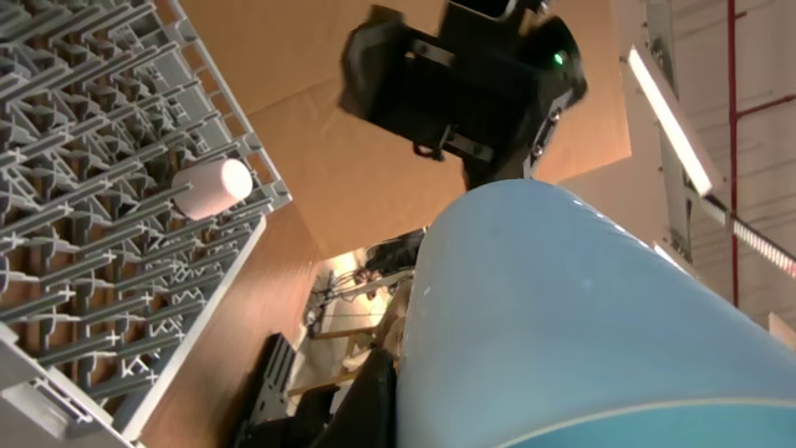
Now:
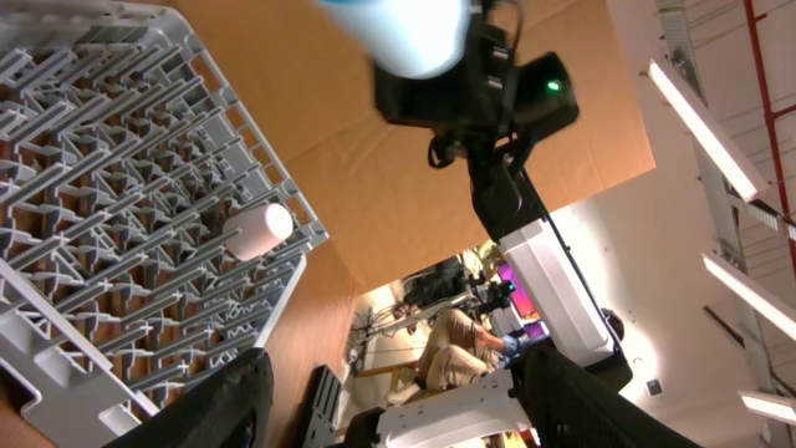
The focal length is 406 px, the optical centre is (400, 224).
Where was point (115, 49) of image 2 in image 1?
out of view
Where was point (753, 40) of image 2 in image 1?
[730, 37]
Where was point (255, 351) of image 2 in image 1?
on the gripper
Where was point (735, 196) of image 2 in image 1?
[691, 188]
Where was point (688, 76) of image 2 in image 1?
[664, 67]
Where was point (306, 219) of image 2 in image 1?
[268, 179]
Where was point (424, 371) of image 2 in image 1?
[381, 338]
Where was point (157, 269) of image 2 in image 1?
[89, 223]
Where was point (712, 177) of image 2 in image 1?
[672, 168]
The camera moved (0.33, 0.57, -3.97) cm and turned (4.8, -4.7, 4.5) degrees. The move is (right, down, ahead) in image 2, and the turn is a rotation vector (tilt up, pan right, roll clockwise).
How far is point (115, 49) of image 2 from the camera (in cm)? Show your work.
Same point in image 1: out of view, so can't triangulate
Depth by eye ≈ 56.2 cm
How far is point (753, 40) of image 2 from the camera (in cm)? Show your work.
Same point in image 1: (730, 37)
Lens distortion: small
Corrected for the turn = (730, 37) rotated by (-4.8, 4.7, -4.5) degrees = (759, 38)
Disparity in x = 759 − 753 = 6 px, too small to triangulate
Depth by eye ≈ 252.5 cm
